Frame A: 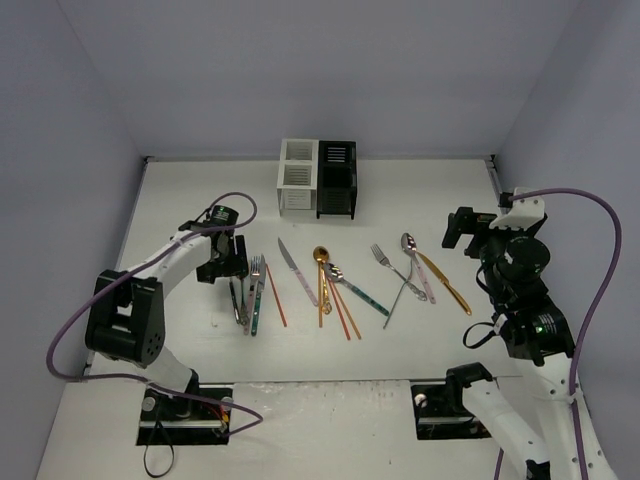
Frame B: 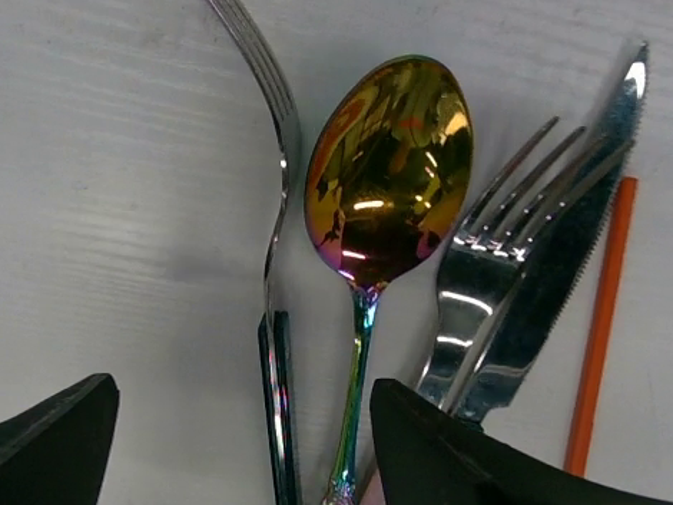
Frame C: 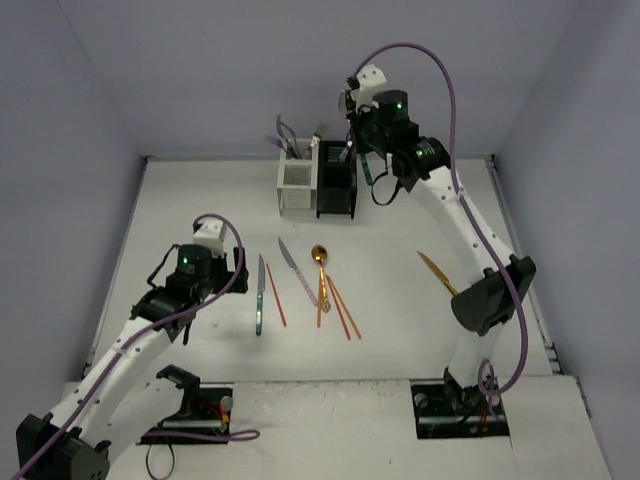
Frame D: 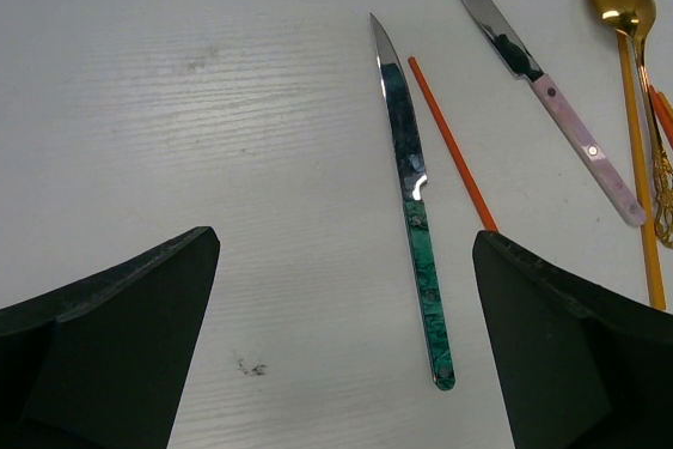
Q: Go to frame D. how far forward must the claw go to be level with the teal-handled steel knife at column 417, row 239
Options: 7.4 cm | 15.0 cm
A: 7.4 cm
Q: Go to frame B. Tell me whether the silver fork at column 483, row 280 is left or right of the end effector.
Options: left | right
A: right
